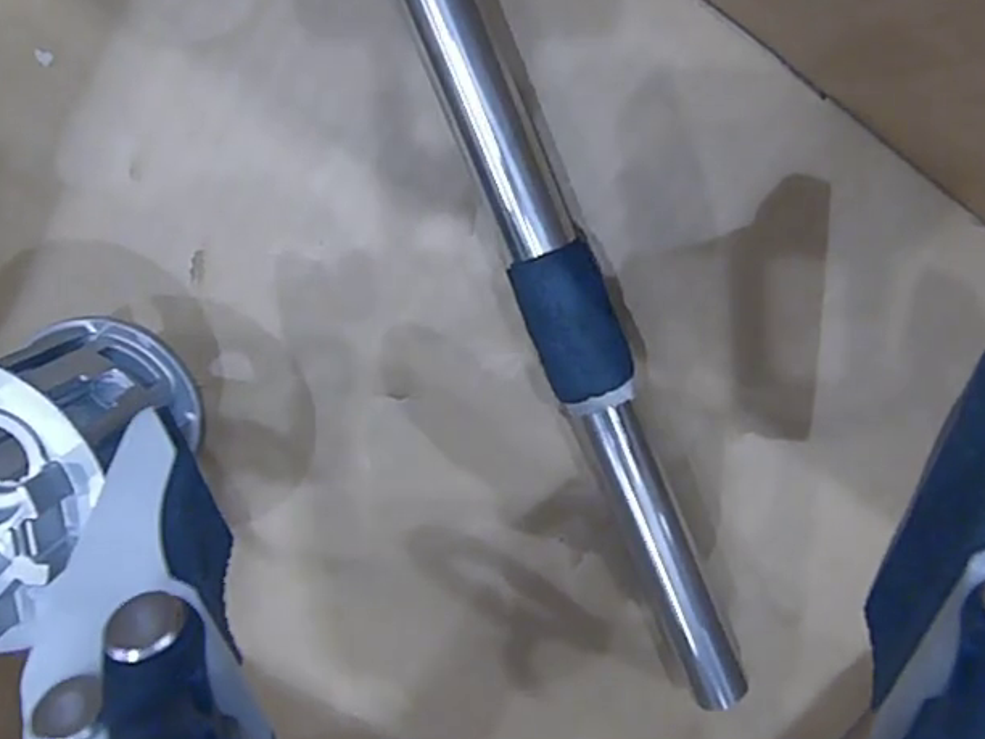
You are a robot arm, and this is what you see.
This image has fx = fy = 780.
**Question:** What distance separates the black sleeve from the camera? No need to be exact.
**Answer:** about 0.17 m

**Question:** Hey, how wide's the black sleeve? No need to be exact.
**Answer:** about 0.02 m

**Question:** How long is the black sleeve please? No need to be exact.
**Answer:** about 0.03 m

